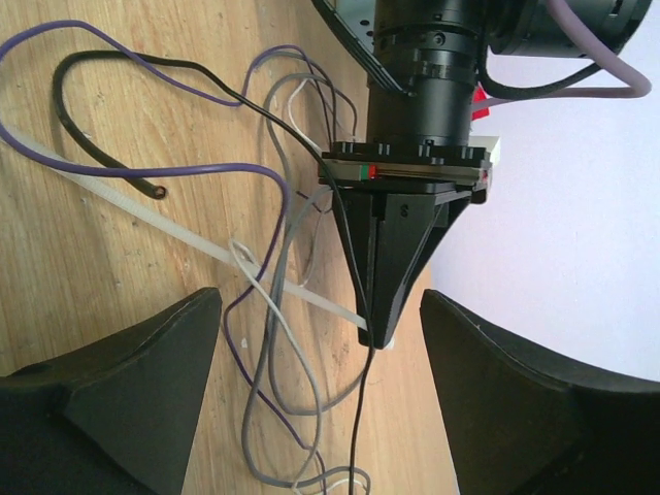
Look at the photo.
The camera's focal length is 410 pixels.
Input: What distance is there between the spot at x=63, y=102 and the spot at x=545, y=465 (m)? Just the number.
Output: 0.155
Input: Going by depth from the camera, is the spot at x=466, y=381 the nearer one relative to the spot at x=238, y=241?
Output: Yes.
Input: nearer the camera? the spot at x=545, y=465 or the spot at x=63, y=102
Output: spot at x=545, y=465
